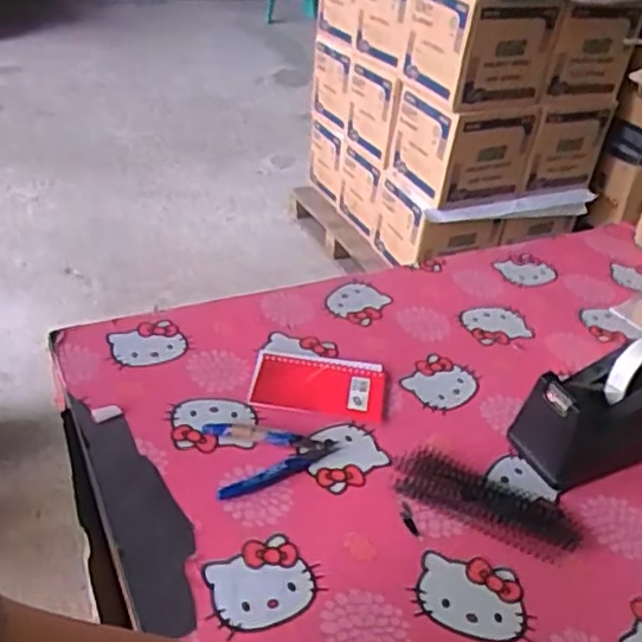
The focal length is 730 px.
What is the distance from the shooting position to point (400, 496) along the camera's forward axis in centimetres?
64.4

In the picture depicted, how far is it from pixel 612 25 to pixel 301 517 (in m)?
2.220

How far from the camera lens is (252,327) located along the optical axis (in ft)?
2.736

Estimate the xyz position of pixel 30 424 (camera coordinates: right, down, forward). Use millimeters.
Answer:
(-757, 270, 1896)

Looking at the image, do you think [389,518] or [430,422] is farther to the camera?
[430,422]

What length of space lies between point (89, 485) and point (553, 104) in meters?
2.205

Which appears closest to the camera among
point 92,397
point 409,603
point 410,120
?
point 409,603

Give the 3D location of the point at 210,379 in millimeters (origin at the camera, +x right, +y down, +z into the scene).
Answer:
(-113, 60, 742)

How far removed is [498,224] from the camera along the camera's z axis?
2429mm

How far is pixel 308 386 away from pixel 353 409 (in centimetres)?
5.3

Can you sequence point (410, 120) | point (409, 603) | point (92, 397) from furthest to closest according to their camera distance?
point (410, 120) → point (92, 397) → point (409, 603)

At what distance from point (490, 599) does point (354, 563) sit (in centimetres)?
10.8

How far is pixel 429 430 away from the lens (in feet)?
2.349

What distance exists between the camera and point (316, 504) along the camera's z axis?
2.076ft

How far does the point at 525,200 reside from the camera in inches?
93.86

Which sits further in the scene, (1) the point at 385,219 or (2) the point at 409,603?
(1) the point at 385,219

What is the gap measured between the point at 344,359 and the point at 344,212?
7.184 feet

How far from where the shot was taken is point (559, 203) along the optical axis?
7.985 feet

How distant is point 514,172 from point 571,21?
0.481m

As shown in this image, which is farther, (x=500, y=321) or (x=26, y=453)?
(x=26, y=453)

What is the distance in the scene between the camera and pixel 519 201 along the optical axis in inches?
93.06

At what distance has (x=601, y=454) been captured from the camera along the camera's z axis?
663mm

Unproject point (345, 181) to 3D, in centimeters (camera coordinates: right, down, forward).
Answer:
(9.5, -54.8, 287.4)
